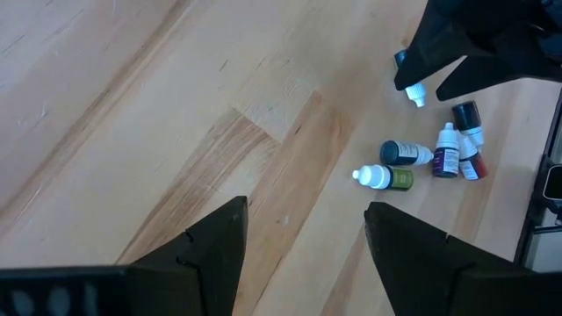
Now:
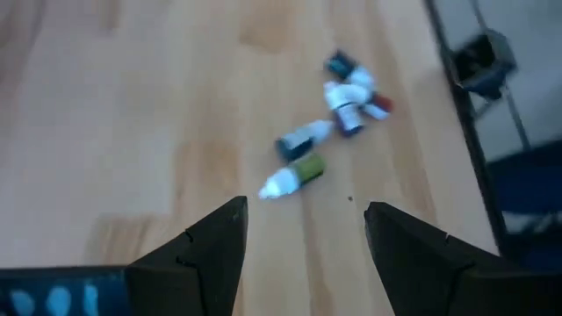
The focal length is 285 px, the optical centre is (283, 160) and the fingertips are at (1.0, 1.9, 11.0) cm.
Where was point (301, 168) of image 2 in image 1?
[394, 176]
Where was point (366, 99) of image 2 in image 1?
[470, 156]
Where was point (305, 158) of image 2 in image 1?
[401, 169]
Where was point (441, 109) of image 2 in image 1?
[515, 204]
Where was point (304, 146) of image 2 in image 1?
[407, 160]
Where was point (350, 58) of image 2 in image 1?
[478, 116]
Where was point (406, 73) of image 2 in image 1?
[506, 158]
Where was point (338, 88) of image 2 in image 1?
[455, 132]
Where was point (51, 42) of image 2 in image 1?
out of view
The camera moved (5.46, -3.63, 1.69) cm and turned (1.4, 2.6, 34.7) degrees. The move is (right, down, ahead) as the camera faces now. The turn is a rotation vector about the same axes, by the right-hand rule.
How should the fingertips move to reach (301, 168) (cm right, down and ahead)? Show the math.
Same point in image 1: (394, 176)
Lens distortion: small
Without the rotation = (394, 176) rotated by (-1.4, -2.6, -34.7) degrees = (372, 121)
Shift in x = 372 - 301 = 71 px
Pixels from centre = 372 - 283 = 89 px
Depth = (focal length · move right - pixels from centre · move ahead) / shift = (285 · 5.46 - 89 · 1.69) / 71 = (1556.1 - 150.41) / 71 = 1405.69 / 71 = 19.8 cm
Right of the camera = (x - centre x) · depth / focal length = (301 - 283) · 19.8 / 285 = 1.3 cm
Down from the camera = (y - centre y) · depth / focal length = (168 - 160) · 19.8 / 285 = 0.6 cm
From the fingertips = (right, down, depth) - fingertips = (1.3, 0.6, 19.8) - (1.0, 1.9, 11.0) = (0.3, -1.3, 8.8) cm
Between the fingers? no
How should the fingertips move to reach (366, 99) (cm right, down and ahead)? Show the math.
Same point in image 1: (470, 156)
Lens distortion: small
Without the rotation = (470, 156) rotated by (-1.4, -2.6, -34.7) degrees = (420, 64)
Shift in x = 420 - 366 = 54 px
Pixels from centre = 420 - 283 = 137 px
Depth = (focal length · move right - pixels from centre · move ahead) / shift = (285 · 5.46 - 137 · 1.69) / 54 = (1556.1 - 231.53) / 54 = 1324.57 / 54 = 24.5 cm
Right of the camera = (x - centre x) · depth / focal length = (366 - 283) · 24.5 / 285 = 7.1 cm
Down from the camera = (y - centre y) · depth / focal length = (99 - 160) · 24.5 / 285 = -5.2 cm
From the fingertips = (right, down, depth) - fingertips = (7.1, -5.2, 24.5) - (1.0, 1.9, 11.0) = (6.1, -7.1, 13.5) cm
Between the fingers? no
